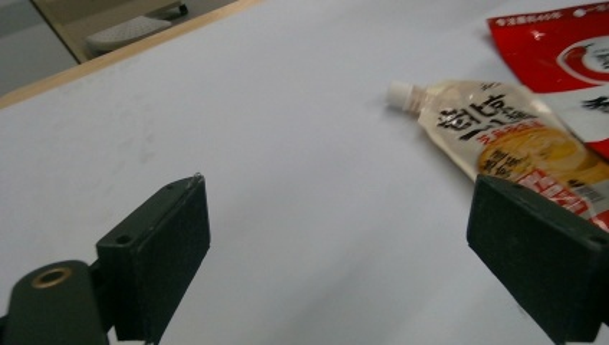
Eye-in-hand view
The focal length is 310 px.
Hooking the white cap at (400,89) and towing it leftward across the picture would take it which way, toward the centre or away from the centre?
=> Toward the centre
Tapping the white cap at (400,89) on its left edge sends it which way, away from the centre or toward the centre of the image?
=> Away from the centre
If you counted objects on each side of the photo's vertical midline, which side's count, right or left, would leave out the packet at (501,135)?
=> Left
